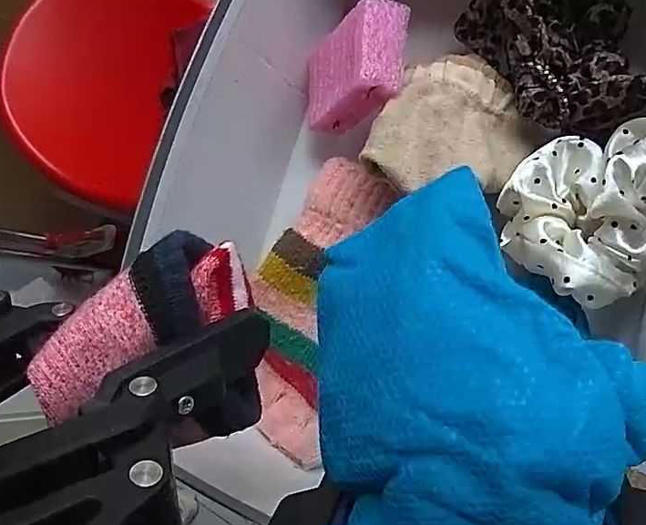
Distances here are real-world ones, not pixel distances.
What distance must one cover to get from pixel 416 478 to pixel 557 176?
0.611ft

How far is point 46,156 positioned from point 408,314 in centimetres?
57.8

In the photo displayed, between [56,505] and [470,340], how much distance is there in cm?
8.4

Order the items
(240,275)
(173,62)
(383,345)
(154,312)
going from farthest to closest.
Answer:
1. (173,62)
2. (240,275)
3. (154,312)
4. (383,345)

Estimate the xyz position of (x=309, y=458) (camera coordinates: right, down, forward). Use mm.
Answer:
(-9, 88, 245)

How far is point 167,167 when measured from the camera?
233 millimetres

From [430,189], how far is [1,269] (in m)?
1.108

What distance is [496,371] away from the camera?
0.214ft

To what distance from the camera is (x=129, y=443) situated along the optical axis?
0.370 ft

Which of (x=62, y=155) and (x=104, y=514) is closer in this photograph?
(x=104, y=514)

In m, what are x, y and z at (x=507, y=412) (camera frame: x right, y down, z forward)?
(0.021, 0.018, 0.063)

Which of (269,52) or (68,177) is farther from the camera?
(68,177)

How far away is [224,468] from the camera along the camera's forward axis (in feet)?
0.723

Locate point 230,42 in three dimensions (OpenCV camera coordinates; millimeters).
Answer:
(-46, -98, 241)

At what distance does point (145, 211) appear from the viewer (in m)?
0.230

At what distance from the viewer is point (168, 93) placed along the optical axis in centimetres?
68.3

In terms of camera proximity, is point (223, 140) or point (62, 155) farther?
point (62, 155)

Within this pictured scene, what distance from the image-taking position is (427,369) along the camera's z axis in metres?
0.069

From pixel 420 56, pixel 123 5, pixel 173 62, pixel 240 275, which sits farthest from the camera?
pixel 173 62

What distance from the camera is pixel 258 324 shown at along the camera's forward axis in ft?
0.523

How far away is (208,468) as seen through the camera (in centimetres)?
21.5

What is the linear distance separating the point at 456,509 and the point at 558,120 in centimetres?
20.5
